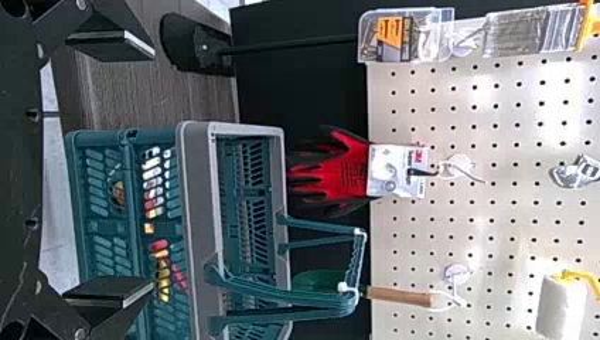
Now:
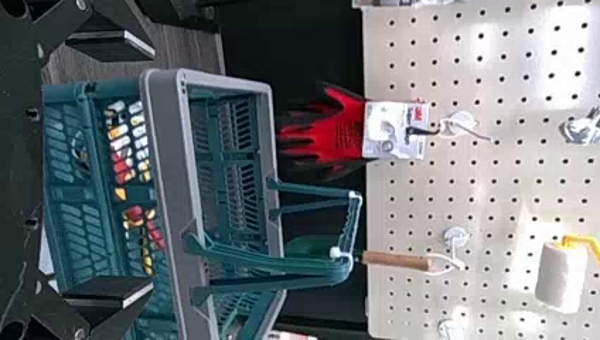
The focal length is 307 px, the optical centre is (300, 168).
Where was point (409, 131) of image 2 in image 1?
[410, 172]
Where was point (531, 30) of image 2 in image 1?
[519, 83]
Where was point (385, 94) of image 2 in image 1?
[387, 137]
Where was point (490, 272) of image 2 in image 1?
[492, 310]
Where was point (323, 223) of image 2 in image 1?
[328, 257]
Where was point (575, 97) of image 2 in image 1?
[563, 143]
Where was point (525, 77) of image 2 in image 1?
[516, 124]
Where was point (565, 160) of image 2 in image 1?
[558, 202]
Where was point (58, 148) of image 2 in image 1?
[96, 185]
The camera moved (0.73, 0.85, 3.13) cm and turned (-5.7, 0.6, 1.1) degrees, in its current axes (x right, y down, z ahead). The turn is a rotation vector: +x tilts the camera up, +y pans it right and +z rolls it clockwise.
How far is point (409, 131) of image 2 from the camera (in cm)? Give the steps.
Same point in image 1: (410, 172)
Lens distortion: small
Corrected for the turn = (410, 172) rotated by (5.7, -0.6, -1.1) degrees = (407, 139)
Shift in y = 139 - 131 = 8 px, too small to triangulate
Depth by eye ≈ 41.3 cm
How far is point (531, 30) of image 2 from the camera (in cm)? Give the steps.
Same point in image 1: (519, 83)
Lens distortion: small
Corrected for the turn = (519, 83) rotated by (5.7, -0.6, -1.1) degrees = (520, 46)
Shift in y = 46 - 30 = 16 px
Pixels from centre = 46 - 168 = -122 px
Depth = (focal length · move down - pixels from centre · move ahead) / shift = (307 · 0.85 - (-122) · 3.13) / 16 = (260.95 - (-381.86)) / 16 = 642.81 / 16 = 40.2 cm
